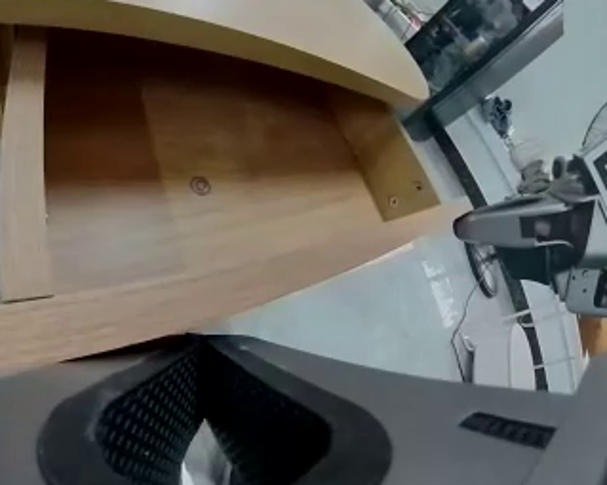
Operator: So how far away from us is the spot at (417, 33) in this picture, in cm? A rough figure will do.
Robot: That's 135 cm.
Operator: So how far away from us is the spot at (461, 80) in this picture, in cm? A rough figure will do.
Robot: That's 129 cm.
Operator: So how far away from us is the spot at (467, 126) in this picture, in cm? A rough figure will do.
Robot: That's 197 cm.
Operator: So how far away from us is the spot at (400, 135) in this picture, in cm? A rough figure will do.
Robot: That's 35 cm.
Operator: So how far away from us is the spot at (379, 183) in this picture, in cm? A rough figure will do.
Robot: That's 38 cm.
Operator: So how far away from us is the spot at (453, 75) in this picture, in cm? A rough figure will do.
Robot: That's 130 cm.
